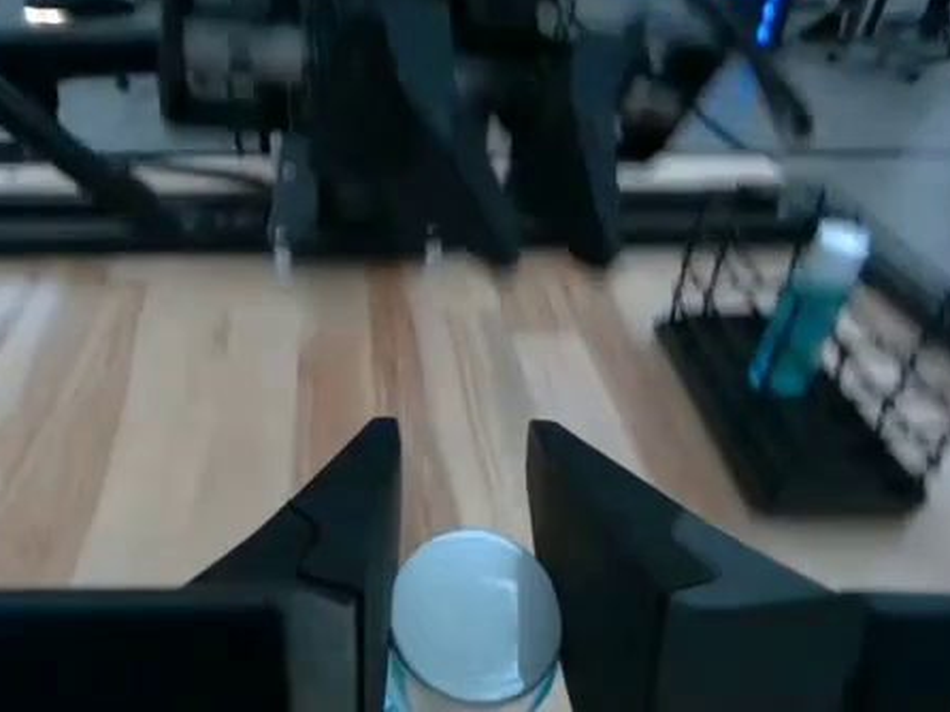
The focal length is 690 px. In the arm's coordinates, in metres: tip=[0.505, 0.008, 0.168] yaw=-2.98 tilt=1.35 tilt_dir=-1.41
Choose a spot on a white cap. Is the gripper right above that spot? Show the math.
White cap: at (476, 606)
Where the gripper would land: below the picture
Error right in the picture ≈ -0.002 m
Error up in the picture ≈ -0.029 m (measured parallel to the ground, though from here the point appears above the landing spot)
Picture right, in the arm's axes = (cos(yaw), sin(yaw)) = (cos(-2.98), sin(-2.98)) = (-0.987, -0.161)
Picture up, in the arm's axes = (-sin(yaw), cos(yaw)) = (0.161, -0.987)
Move = error right * picture right + error up * picture up = -0.002 * (-0.987, -0.161) + (-0.029) * (0.161, -0.987) = (-0.003, 0.029) m
Goal = tip + move = (0.505, 0.008) + (-0.003, 0.029) = (0.502, 0.037) m
Length of the move = sqrt((-0.003)^2 + 0.029^2) = 0.029 m
Lined up (within 0.02 m)? 0.029 >= 0.02, so no
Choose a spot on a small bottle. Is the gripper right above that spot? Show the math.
Small bottle: at (789, 357)
Where the gripper would land: below the picture
Error right in the picture ≈ 0.193 m
Error up in the picture ≈ 0.210 m
Picture right, in the arm's axes = (cos(yaw), sin(yaw)) = (cos(-2.98), sin(-2.98)) = (-0.987, -0.161)
Picture up, in the arm's axes = (-sin(yaw), cos(yaw)) = (0.161, -0.987)
Move = error right * picture right + error up * picture up = 0.193 * (-0.987, -0.161) + 0.210 * (0.161, -0.987) = (-0.157, -0.238) m
Goal = tip + move = (0.505, 0.008) + (-0.157, -0.238) = (0.348, -0.230) m
Length of the move = sqrt((-0.157)^2 + (-0.238)^2) = 0.285 m
Lined up (within 0.02 m)? 0.285 >= 0.02, so no
